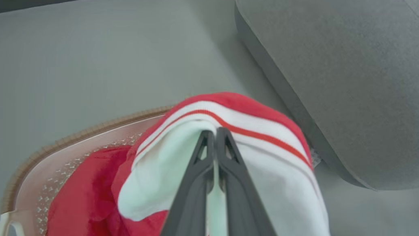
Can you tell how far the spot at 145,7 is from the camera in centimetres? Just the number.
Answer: 55.0
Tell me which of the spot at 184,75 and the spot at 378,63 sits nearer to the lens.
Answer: spot at 378,63
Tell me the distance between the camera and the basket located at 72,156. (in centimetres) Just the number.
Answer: 25.4
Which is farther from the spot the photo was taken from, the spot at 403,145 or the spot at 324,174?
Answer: spot at 324,174
